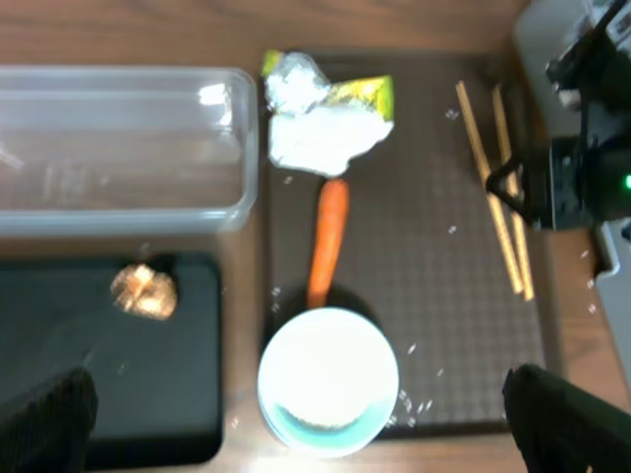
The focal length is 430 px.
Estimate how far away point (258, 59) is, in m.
0.48
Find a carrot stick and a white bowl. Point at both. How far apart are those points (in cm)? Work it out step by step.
Carrot stick: at (333, 208), depth ≈ 42.0 cm
White bowl: at (327, 368), depth ≈ 39.7 cm
Offset across the image ≈ 15.1 cm
Depth offset = 42.0 − 39.7 = 2.3 cm
Distance = √(offset across the image² + depth offset²) = √(15.1² + 2.3²) = 15.3 cm
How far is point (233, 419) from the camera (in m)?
0.40
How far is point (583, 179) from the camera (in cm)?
29.3
